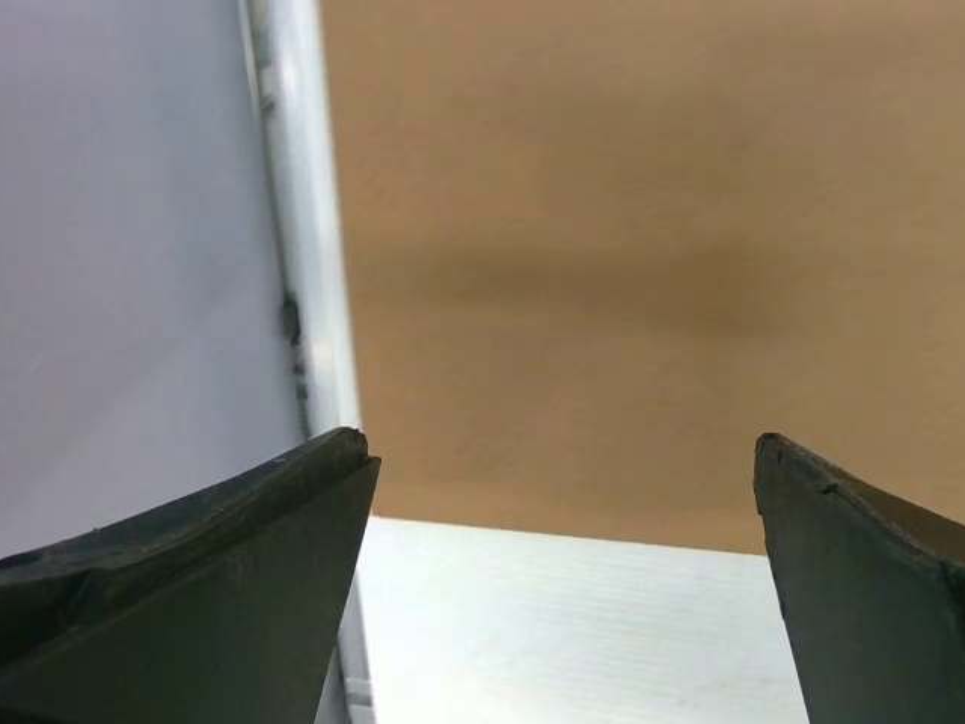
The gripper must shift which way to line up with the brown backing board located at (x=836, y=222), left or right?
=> right
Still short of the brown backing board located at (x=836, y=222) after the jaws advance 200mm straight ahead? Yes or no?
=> no
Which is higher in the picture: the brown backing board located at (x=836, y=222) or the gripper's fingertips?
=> the brown backing board located at (x=836, y=222)
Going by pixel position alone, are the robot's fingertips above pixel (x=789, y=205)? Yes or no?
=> no
